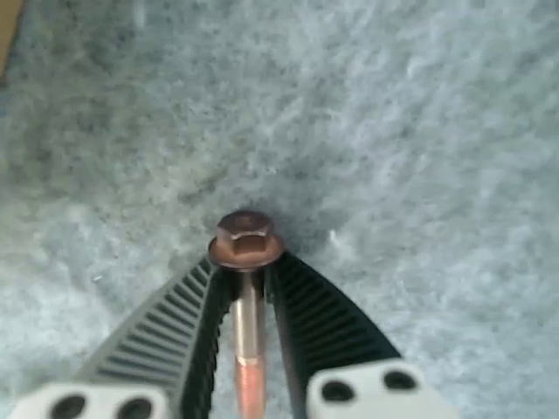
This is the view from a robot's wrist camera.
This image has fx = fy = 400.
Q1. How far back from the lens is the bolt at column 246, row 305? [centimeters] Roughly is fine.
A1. 12

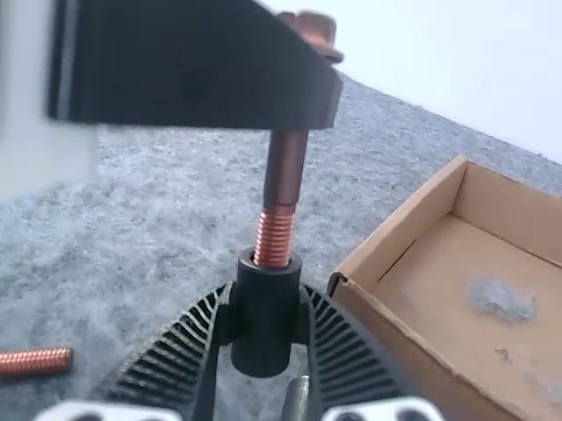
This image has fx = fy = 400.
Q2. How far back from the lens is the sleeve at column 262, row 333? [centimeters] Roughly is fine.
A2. 11

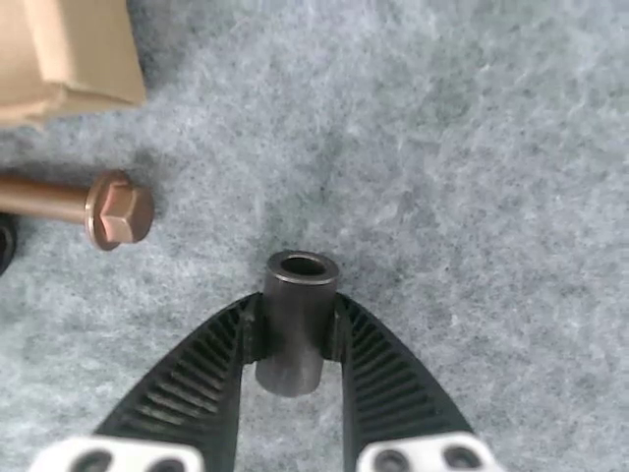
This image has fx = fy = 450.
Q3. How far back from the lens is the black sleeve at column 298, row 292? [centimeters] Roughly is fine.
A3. 11

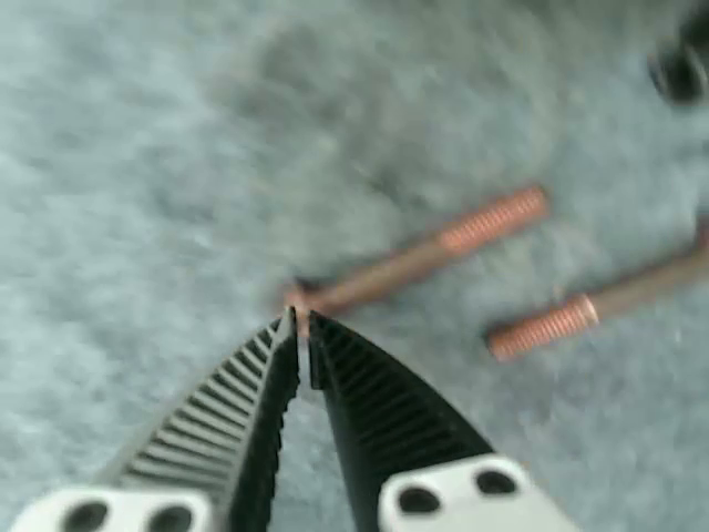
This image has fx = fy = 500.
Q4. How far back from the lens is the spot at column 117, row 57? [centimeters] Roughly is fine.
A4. 11

